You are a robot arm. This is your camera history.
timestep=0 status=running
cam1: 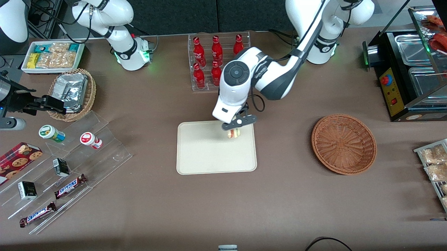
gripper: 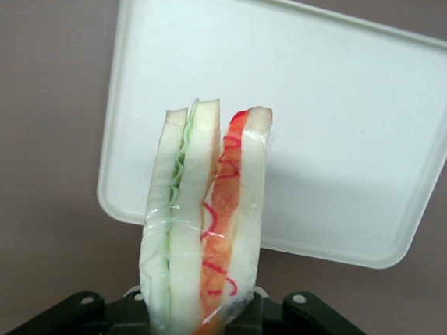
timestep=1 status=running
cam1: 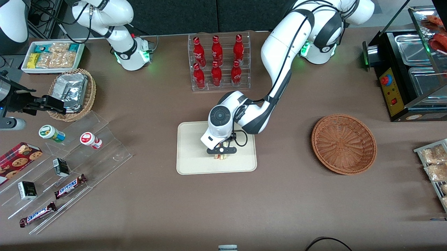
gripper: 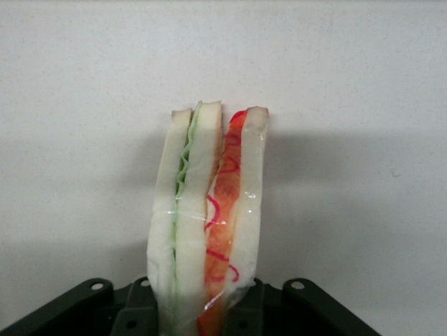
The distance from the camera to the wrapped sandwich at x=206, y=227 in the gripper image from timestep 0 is 10.8 cm.
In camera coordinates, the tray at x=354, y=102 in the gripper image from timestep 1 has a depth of 16.0 cm.
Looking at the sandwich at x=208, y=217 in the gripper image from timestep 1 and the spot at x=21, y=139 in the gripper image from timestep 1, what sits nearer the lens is the sandwich at x=208, y=217 in the gripper image from timestep 1.
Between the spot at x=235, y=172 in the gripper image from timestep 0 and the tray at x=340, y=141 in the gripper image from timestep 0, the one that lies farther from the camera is the tray at x=340, y=141 in the gripper image from timestep 0.
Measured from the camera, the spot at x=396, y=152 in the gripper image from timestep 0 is 34.4 cm away.
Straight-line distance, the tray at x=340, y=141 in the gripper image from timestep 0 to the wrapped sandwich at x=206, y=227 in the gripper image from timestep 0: 27.5 cm.
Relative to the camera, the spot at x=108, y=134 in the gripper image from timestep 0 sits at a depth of 33.0 cm.
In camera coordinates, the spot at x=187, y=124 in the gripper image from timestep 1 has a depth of 13.5 cm.
